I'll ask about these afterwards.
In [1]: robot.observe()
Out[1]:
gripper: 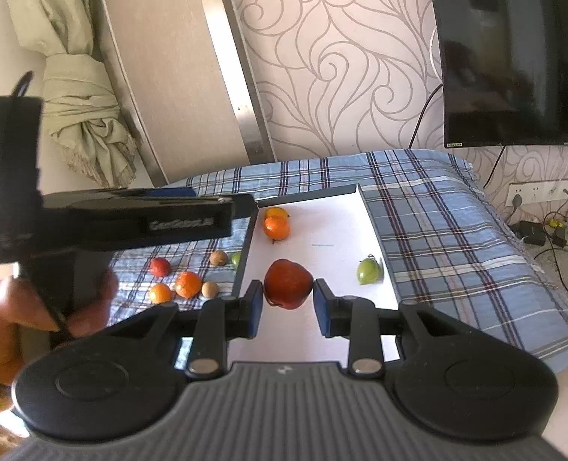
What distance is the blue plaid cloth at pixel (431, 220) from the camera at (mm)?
About 379 millimetres.
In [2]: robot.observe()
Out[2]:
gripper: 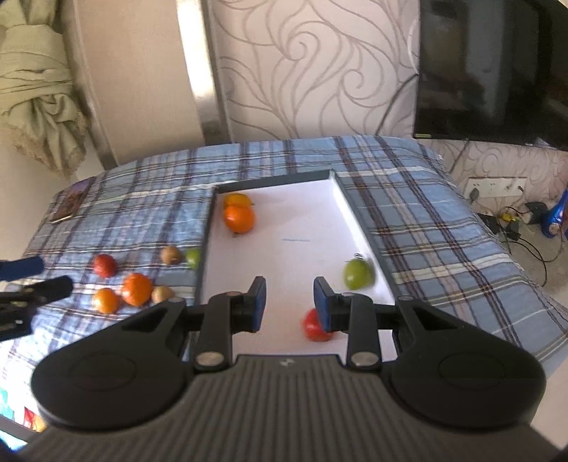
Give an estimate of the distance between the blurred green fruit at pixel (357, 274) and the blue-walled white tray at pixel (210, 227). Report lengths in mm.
About 178 millimetres.
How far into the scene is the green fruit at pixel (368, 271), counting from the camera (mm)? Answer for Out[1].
About 304 millimetres.
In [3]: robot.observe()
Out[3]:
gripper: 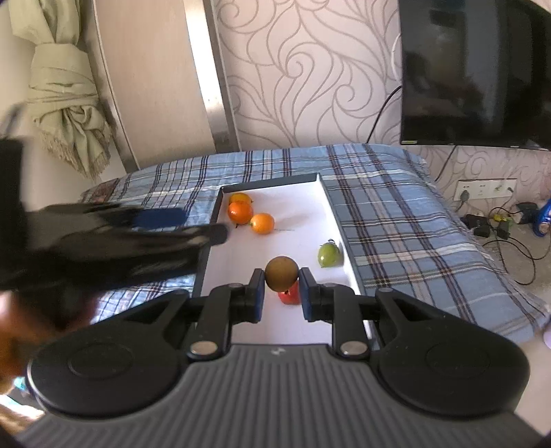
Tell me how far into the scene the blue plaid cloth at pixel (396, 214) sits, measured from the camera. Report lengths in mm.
About 378 millimetres.
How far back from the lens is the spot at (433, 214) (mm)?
About 362 millimetres.
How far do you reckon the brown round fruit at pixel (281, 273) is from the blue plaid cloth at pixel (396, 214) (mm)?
About 307 millimetres.
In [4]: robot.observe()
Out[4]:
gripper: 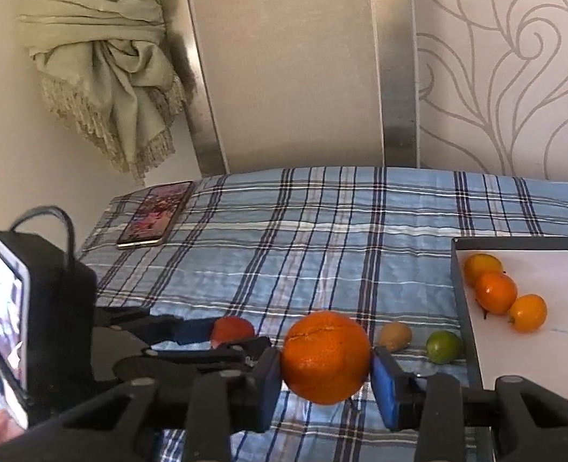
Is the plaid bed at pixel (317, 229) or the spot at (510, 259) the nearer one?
The spot at (510, 259).
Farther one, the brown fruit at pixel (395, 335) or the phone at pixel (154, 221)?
The phone.
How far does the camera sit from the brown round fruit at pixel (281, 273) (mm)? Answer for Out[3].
About 133 millimetres.
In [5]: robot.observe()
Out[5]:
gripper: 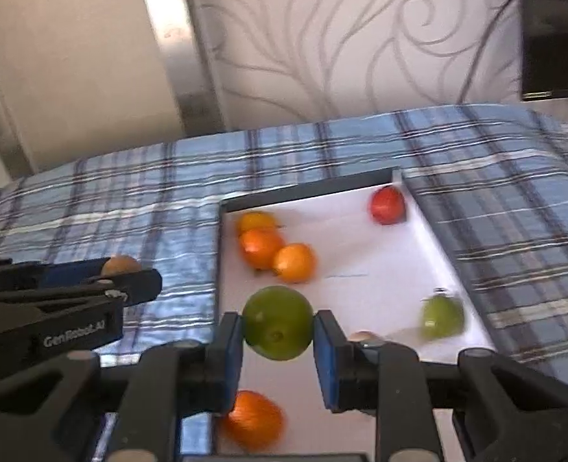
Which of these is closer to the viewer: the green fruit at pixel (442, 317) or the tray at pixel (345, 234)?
The green fruit.
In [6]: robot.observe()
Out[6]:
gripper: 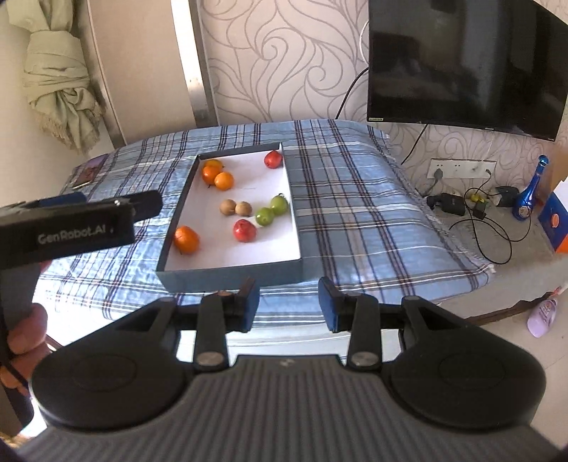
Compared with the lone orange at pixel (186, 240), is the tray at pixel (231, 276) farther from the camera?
Nope.
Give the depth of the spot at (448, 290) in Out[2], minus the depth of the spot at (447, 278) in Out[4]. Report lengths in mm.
-132 millimetres.
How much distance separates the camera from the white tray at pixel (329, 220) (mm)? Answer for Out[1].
About 430 millimetres.
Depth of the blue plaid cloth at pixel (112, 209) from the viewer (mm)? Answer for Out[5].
About 545 millimetres.
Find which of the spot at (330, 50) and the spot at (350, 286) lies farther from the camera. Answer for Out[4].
The spot at (330, 50).
